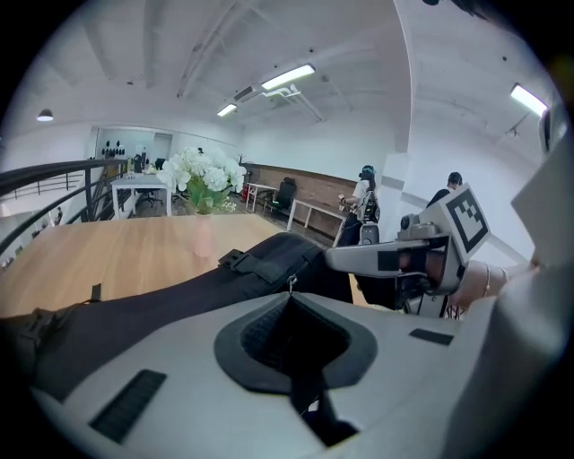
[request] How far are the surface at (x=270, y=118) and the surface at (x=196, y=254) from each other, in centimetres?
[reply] 489.9
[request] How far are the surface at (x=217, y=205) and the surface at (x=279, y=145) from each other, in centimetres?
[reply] 406.6
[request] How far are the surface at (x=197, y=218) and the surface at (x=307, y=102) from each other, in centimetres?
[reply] 323.0
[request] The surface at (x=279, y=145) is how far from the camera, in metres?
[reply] 3.597
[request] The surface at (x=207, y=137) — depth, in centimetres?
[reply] 389.4
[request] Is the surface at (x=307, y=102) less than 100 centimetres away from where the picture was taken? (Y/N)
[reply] N
